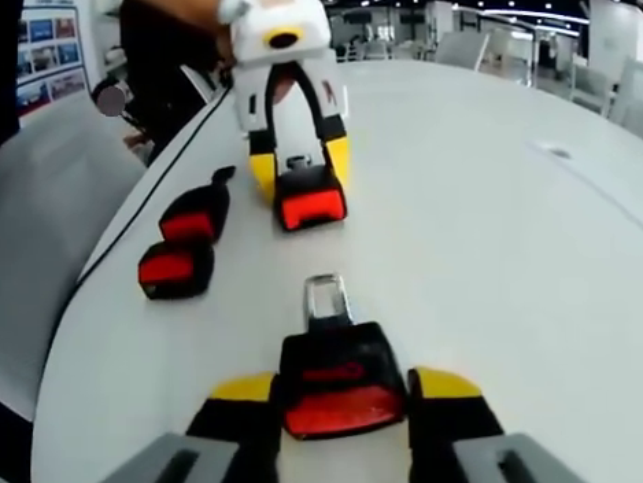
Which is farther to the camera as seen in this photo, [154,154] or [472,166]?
[154,154]

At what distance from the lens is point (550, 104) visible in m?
0.555

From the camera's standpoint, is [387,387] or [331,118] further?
[331,118]

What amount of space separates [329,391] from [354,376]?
0.036 feet

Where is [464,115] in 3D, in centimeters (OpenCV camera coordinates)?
(25.4, -22.8, 44.1)

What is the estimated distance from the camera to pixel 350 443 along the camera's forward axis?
10.2 centimetres

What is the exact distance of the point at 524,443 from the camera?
45 mm

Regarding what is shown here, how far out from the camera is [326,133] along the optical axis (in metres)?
0.231

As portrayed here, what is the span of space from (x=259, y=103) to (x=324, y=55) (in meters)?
0.067

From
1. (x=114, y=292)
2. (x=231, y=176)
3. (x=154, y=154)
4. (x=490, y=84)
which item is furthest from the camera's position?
(x=154, y=154)

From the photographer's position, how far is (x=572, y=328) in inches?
4.65

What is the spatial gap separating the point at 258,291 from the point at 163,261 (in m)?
0.066

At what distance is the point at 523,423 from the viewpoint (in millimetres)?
89

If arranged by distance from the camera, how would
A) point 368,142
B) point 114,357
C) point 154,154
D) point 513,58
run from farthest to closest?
point 513,58, point 154,154, point 368,142, point 114,357

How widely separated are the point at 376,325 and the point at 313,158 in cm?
25.4

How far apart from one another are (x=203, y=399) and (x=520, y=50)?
6.839m

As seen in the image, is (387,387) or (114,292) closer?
(387,387)

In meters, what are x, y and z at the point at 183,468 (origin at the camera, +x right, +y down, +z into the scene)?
(-0.034, 0.054, 0.047)

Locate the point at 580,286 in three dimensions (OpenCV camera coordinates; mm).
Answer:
(179, 30, 138)

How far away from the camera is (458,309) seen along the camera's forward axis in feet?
0.487

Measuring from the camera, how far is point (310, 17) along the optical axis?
0.515 feet

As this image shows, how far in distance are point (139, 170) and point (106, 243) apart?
213mm

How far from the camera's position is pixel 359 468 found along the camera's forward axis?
92 mm
